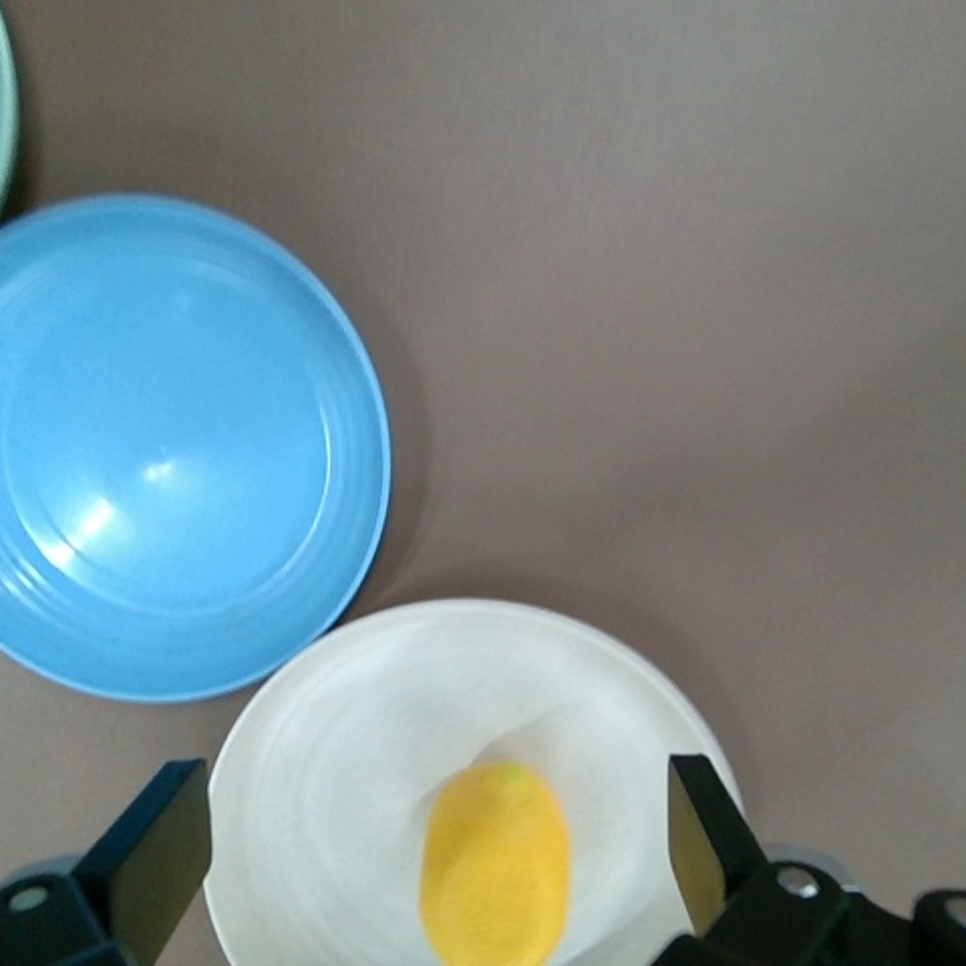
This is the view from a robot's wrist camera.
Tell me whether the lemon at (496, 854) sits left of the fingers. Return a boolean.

False

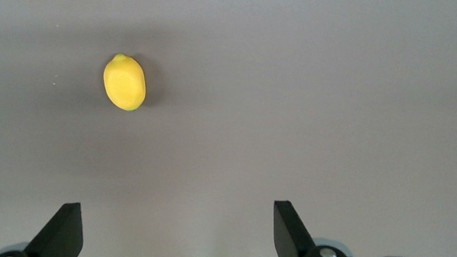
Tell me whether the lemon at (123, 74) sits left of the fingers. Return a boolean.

True

